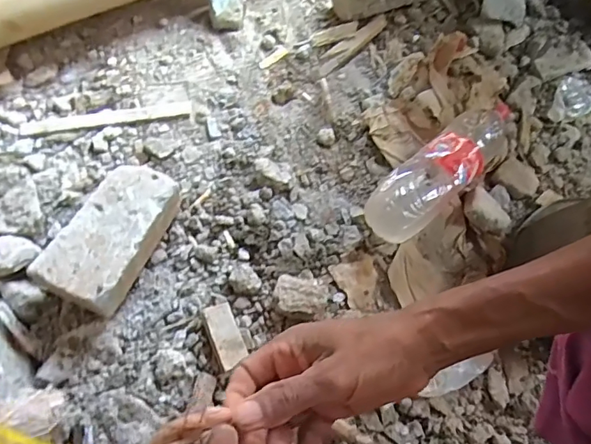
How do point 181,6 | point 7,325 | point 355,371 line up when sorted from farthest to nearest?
point 181,6
point 7,325
point 355,371

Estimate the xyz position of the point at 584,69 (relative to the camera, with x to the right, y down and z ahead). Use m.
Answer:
(0.556, -0.293, 0.915)

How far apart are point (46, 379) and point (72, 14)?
60.9 centimetres

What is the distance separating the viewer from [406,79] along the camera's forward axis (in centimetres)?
87.6

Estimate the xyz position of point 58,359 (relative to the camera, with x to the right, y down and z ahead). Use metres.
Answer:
(-0.308, 0.179, 0.647)

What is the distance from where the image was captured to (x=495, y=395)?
2.168ft

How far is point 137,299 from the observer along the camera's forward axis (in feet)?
2.265

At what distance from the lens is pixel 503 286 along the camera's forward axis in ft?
1.009

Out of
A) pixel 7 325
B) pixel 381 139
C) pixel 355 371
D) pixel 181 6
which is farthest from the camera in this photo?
pixel 181 6

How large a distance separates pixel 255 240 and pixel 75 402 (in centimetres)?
31.3

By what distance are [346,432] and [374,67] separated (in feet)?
2.044

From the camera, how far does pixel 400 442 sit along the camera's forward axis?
2.097ft

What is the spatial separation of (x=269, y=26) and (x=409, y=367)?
0.783 meters

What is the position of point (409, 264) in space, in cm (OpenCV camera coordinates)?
(17.1, 6.4, 72.4)

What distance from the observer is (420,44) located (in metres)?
0.901

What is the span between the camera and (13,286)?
68.5 cm

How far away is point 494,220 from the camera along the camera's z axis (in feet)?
2.421

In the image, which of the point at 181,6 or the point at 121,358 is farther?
the point at 181,6

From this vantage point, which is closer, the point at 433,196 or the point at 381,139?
the point at 433,196

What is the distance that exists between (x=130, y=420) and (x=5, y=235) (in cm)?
32.3

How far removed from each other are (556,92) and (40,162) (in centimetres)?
91.1

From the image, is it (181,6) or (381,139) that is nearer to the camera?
(381,139)

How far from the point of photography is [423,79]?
0.864 metres
